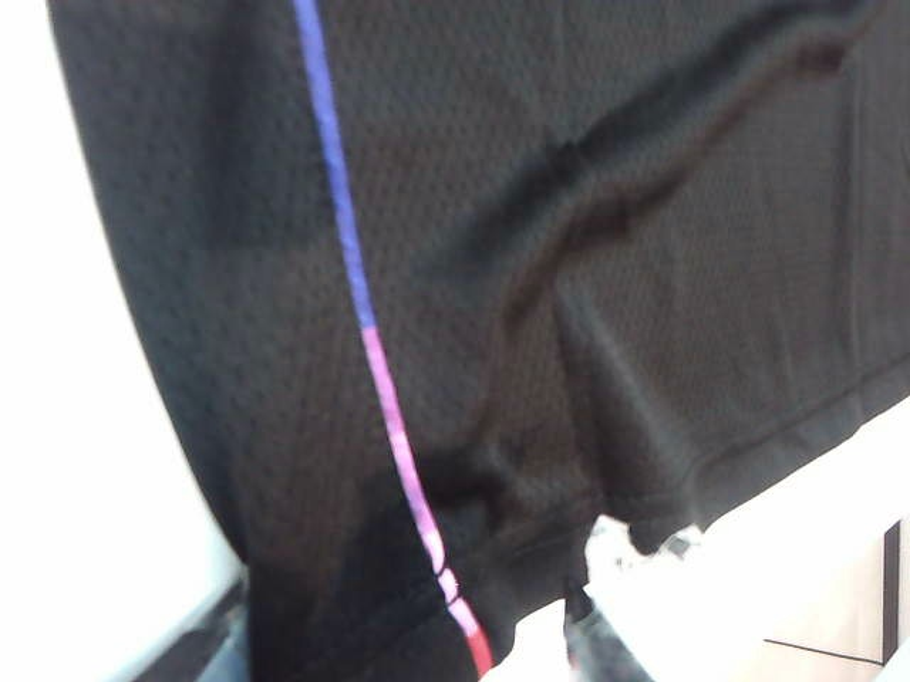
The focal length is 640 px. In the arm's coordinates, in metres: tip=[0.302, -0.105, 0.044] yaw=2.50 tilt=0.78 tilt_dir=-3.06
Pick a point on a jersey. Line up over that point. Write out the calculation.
Jersey: pixel (641, 213)
Spot straight below the gripper: (341, 558)
Gap right in the picture ≈ 0.078 m
Gap up in the picture ≈ 0.069 m
Picture right, in the arm's axes = (cos(yaw), sin(yaw)) = (cos(2.50), sin(2.50)) = (-0.801, 0.598)
Picture up, in the arm's axes = (-sin(yaw), cos(yaw)) = (-0.598, -0.801)
Move = gap right * picture right + gap up * picture up = 0.078 * (-0.801, 0.598) + 0.069 * (-0.598, -0.801) = (-0.104, -0.009) m
Goal = tip + move = (0.302, -0.105) + (-0.104, -0.009) = (0.198, -0.114) m
Length of the move = sqrt((-0.104)^2 + (-0.009)^2) = 0.104 m
Already lined up (within 0.02 m)? 0.104 >= 0.02, so no
